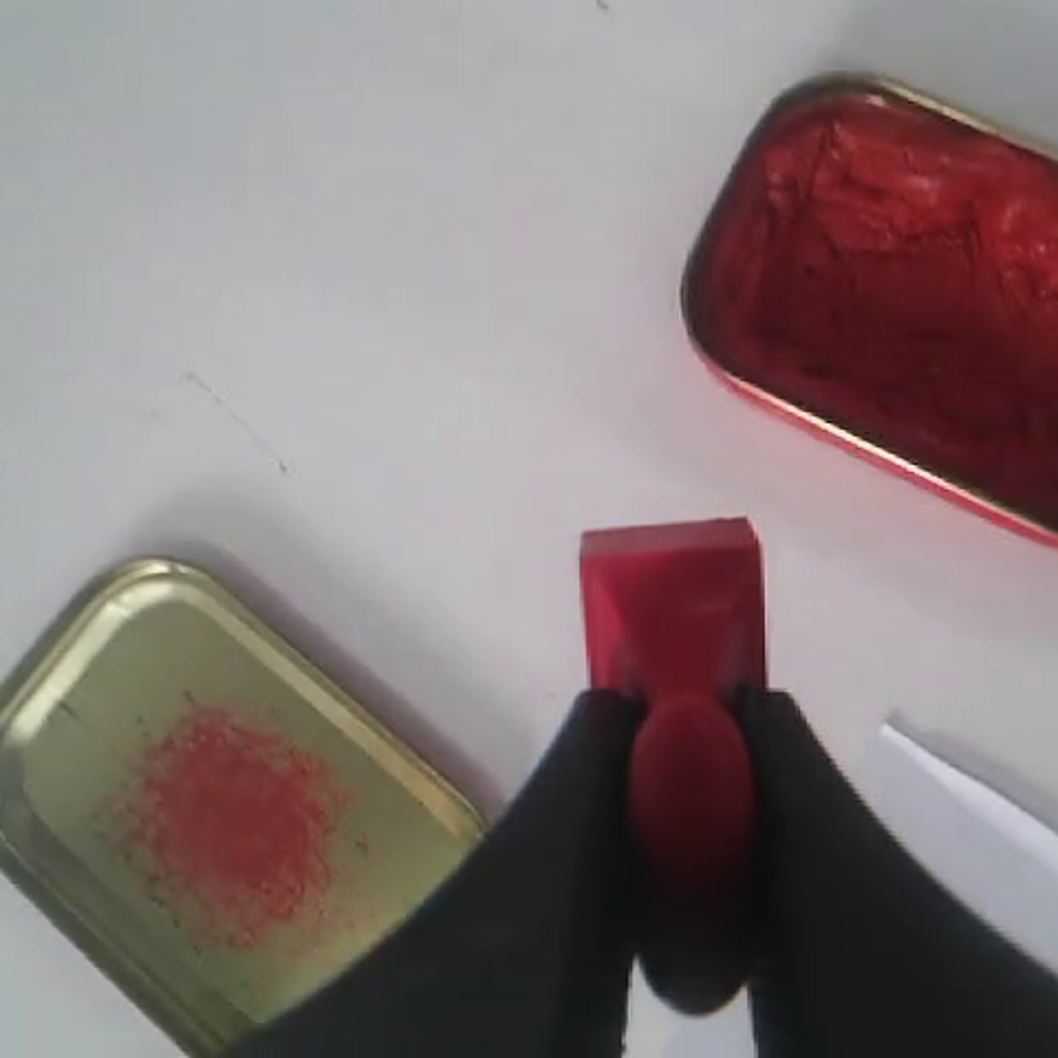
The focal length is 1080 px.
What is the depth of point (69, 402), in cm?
30.3
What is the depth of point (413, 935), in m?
0.073
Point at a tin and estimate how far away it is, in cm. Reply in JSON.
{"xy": [192, 803], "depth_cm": 27.5}
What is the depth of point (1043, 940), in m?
0.249
